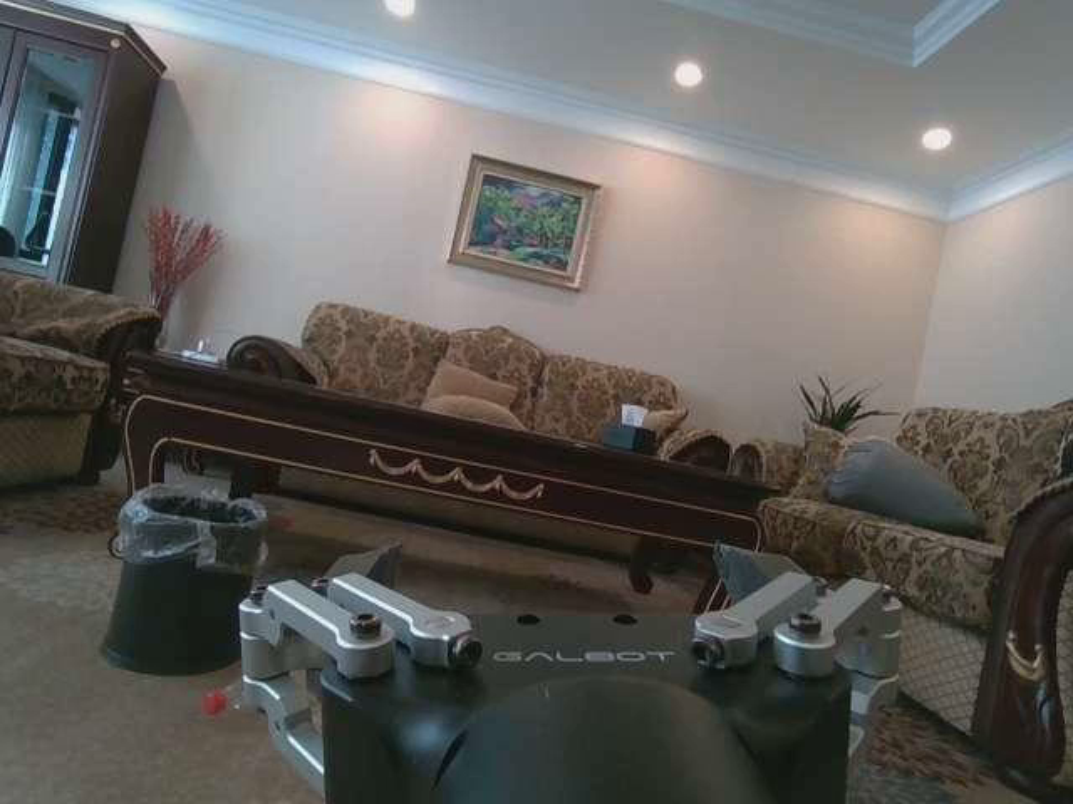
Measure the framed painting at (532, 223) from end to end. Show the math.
True size ~ 76.8 cm
Endpoints: (462, 208), (588, 236)
Size in pixels = sqrt((588 - 462)**2 + (236 - 208)**2) = 129 px
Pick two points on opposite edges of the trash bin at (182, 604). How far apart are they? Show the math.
True size ~ 34.5 cm
Endpoints: (173, 673), (197, 492)
Size in pixels = sqrt((197 - 173)**2 + (673 - 492)**2) = 183 px
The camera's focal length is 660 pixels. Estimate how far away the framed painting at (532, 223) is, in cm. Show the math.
Depth = focal length * true size / size in pixels = 660 * 76.8 / 129 = 392.9 cm
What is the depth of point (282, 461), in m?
1.67
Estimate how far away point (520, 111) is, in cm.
394.2
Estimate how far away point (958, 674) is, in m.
1.55
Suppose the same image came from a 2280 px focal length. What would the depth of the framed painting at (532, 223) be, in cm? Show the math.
Depth = focal length * true size / size in pixels = 2280 * 76.8 / 129 = 1357.4 cm
